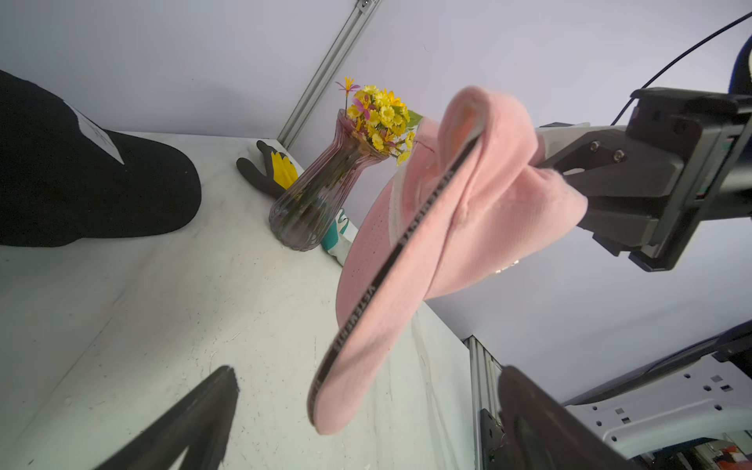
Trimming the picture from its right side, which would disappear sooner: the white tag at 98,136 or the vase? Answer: the vase
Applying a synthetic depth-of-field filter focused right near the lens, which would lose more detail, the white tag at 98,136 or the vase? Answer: the vase
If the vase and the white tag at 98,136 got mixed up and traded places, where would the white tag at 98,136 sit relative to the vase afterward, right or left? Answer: right
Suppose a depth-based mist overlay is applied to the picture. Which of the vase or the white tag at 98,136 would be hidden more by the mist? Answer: the vase
